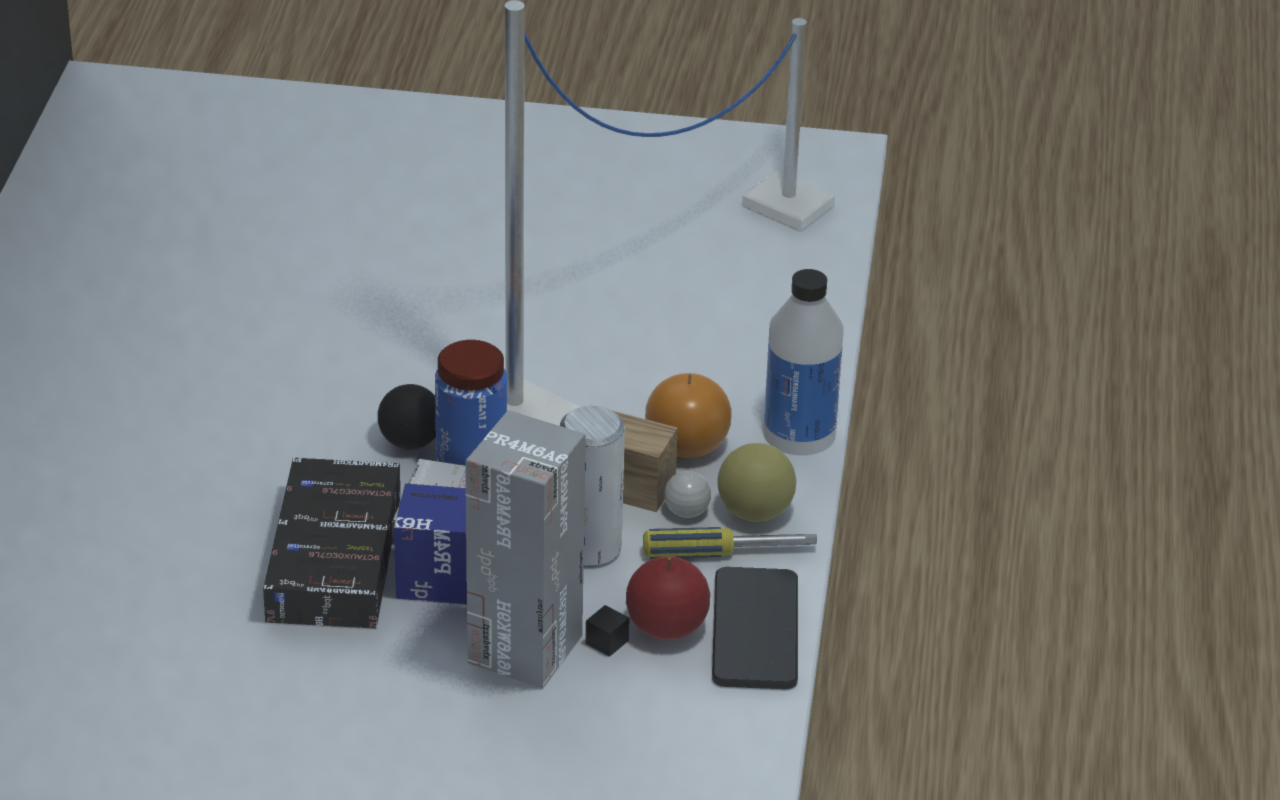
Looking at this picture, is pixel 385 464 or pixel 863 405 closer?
pixel 385 464

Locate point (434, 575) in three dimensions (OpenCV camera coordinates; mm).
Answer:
(-167, 143, 2700)

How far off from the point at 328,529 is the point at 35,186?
0.64 metres

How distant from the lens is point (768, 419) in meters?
2.88

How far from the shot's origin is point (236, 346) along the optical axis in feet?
9.81

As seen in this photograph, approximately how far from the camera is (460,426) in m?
2.81

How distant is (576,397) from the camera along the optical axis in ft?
9.65

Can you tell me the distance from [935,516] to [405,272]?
1.29m

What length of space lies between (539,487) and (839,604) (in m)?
1.59

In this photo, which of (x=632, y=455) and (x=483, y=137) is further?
(x=483, y=137)

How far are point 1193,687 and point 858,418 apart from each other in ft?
2.09

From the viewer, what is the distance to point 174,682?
263.3 centimetres

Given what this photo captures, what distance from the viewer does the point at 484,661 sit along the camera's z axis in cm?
264.8

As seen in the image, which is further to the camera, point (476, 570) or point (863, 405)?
point (863, 405)

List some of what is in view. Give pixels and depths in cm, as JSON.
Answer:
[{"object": "bottle", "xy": [803, 369], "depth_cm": 282.7}, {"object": "phone", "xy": [755, 628], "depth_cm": 268.9}]

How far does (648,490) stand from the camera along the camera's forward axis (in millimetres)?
2806

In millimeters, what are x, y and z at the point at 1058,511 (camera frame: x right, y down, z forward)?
(532, 142, 4214)

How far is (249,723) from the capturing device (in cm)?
259.7
